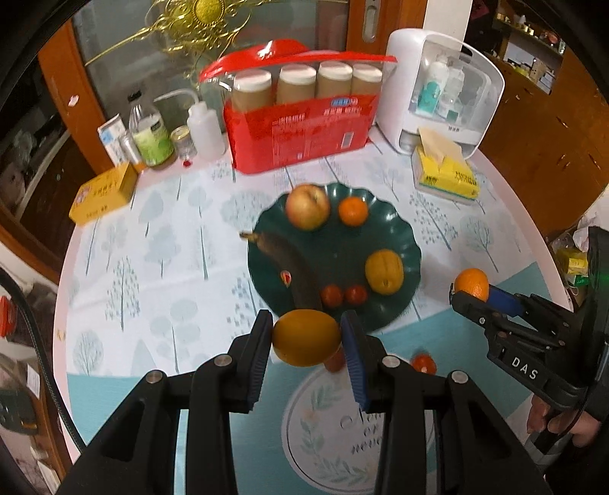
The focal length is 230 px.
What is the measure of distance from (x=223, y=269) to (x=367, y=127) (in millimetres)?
372

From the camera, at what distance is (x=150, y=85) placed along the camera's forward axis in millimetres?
340

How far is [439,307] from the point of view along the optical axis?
0.975ft

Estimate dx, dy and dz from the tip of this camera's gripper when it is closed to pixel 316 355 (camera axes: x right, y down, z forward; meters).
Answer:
(0.007, 0.012, -0.024)

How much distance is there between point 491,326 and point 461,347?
0.625ft

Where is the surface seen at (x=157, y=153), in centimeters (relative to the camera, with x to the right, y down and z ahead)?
(-30.9, -22.4, 39.2)

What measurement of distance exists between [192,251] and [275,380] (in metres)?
0.226

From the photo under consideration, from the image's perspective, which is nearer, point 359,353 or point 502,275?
point 359,353

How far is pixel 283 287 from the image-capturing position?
296 millimetres

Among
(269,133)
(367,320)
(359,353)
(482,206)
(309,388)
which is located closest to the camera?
(359,353)

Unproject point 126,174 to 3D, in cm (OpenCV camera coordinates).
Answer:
(-38.4, -18.4, 38.1)

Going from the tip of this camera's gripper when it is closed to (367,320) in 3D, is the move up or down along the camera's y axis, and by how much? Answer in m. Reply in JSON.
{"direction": "down", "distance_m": 0.042}

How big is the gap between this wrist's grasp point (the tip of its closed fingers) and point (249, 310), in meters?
0.183

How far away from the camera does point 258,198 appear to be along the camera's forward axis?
38.7cm

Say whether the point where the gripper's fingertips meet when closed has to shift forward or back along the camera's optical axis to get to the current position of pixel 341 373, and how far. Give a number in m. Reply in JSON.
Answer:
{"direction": "forward", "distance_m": 0.129}

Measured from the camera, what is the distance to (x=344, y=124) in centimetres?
36.9

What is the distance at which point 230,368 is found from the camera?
0.071 metres

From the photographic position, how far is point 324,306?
11.23 inches

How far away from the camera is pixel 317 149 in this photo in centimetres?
40.7

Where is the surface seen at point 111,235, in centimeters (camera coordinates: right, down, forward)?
(-38.4, -4.5, 35.2)

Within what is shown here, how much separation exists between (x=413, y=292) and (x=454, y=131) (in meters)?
0.365

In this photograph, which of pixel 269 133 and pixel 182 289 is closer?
pixel 182 289

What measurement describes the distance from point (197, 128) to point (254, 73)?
0.179 metres

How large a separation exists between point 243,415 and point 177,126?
56.1 cm

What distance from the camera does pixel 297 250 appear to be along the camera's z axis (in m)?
0.314

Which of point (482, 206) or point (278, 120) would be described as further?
point (482, 206)

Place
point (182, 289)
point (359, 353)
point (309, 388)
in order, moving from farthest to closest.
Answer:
point (182, 289), point (309, 388), point (359, 353)
